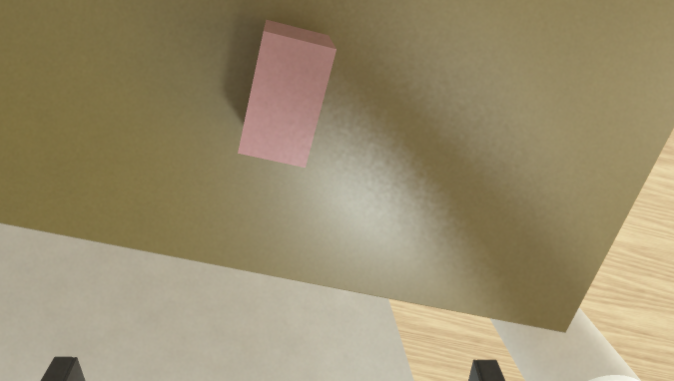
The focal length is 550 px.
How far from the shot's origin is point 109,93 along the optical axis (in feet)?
1.21

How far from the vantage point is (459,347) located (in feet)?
4.57

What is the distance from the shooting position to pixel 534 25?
380 mm

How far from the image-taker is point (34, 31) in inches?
13.76

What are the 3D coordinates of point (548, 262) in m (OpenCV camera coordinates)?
(0.172, 0.059, 0.458)

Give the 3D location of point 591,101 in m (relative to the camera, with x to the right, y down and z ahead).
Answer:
(0.183, -0.064, 0.405)

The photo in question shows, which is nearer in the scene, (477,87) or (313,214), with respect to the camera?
(477,87)

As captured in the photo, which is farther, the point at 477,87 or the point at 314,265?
the point at 314,265

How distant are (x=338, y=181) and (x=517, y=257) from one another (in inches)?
6.40

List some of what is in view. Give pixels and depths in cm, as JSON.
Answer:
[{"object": "block", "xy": [287, 94], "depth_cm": 32.3}]

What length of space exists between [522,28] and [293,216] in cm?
21.0

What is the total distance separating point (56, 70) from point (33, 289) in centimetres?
51.0

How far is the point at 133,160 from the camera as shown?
390mm

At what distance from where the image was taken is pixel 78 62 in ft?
1.18

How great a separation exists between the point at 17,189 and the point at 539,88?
0.38m

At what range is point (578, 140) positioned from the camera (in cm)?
41.7

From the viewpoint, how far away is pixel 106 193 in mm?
398
